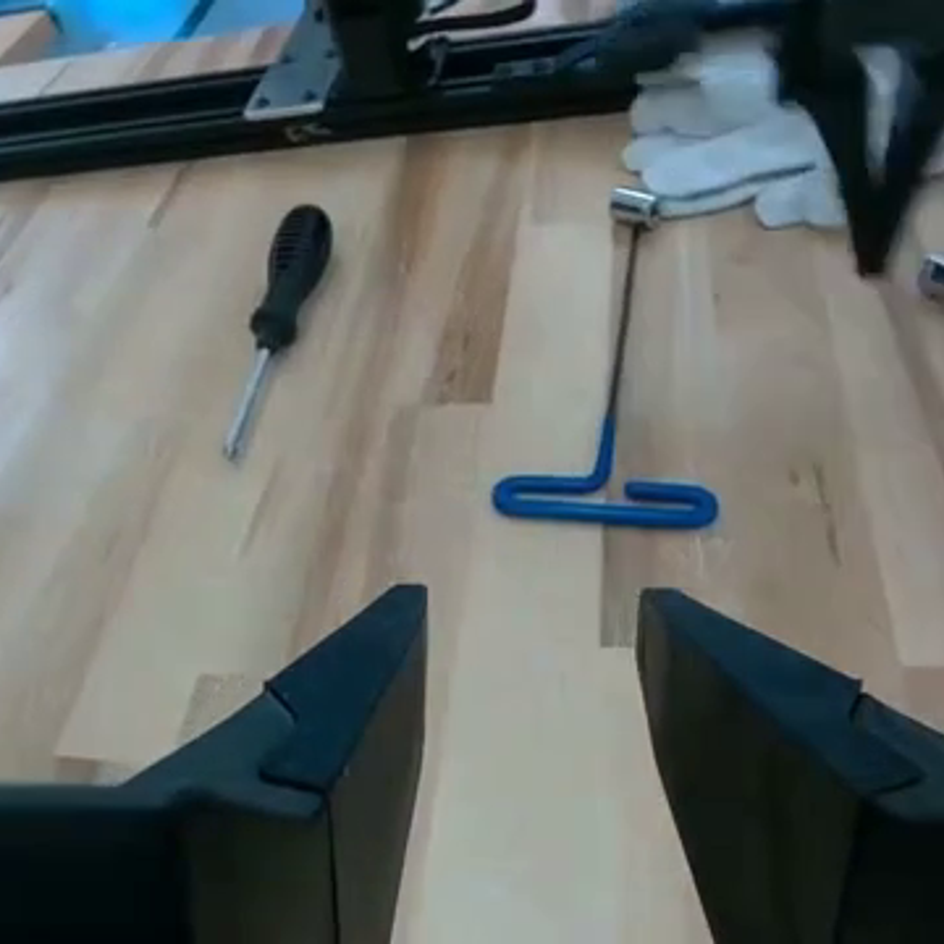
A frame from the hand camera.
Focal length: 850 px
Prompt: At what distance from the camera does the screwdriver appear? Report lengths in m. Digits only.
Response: 0.391

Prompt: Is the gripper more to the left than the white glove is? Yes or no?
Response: yes

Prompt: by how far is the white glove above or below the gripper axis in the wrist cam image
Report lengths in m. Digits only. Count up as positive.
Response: 0.069

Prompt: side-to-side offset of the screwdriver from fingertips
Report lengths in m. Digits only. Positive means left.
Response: 0.093

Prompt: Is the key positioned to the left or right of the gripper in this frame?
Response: right

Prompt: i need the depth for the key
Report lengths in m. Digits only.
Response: 0.314

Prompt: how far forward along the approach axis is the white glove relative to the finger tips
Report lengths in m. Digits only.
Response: 0.349

